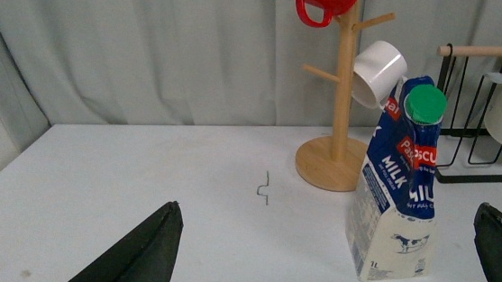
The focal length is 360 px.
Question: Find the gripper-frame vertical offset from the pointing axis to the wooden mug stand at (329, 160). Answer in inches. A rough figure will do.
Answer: Go 9 in down.

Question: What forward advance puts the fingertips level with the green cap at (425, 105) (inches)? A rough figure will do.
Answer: The green cap at (425, 105) is 7 in ahead.

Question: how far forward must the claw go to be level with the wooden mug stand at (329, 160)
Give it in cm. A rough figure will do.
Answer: 36 cm.

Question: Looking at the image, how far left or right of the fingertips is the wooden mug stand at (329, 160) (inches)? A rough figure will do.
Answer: Best guess: 2 in to the right.

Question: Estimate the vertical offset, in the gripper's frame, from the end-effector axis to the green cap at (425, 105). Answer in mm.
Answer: The gripper should go 55 mm down.

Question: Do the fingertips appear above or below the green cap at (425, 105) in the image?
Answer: The fingertips appear below the green cap at (425, 105) in the image.

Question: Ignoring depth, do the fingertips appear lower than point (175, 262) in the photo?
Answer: No.

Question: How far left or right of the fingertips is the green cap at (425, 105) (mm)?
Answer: About 99 mm to the right.

